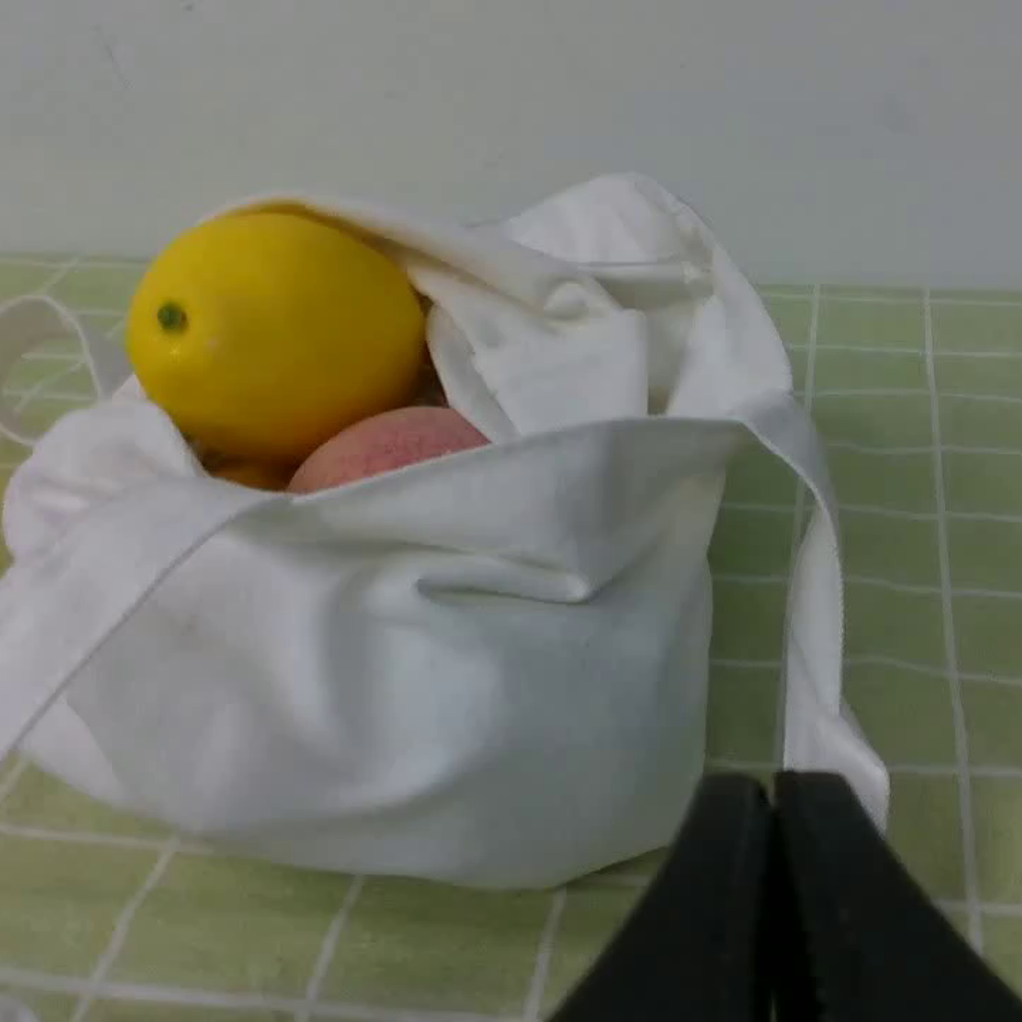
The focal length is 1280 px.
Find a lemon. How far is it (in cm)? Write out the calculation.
Pixel: (277, 317)
Edge pixels: (152, 399), (392, 261)
Size in the image = sqrt((392 - 152)^2 + (399 - 261)^2) = 277 px
Real size ≈ 7.1 cm
Depth = focal length * real size / size in the image = 1280 * 7.1 / 277 = 32.8 cm
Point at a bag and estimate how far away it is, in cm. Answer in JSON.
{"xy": [365, 676], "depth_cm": 24.5}
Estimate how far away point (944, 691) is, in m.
0.367
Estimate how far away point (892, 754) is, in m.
0.346
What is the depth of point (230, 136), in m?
0.558
